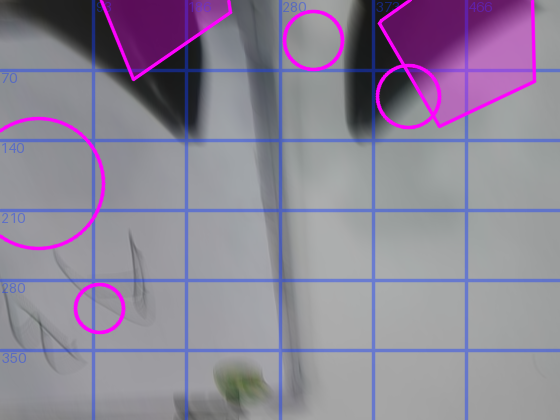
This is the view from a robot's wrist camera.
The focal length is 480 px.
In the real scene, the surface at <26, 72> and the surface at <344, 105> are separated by 213 mm, point to point.
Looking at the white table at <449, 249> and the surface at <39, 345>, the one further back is the surface at <39, 345>.
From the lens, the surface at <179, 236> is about 404 mm away.
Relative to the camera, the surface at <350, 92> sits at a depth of 121 mm.
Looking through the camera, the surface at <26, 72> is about 322 mm away.
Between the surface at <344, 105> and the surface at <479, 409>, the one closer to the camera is the surface at <344, 105>.
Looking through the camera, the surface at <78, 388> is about 534 mm away.
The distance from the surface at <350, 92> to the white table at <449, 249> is 326 mm.
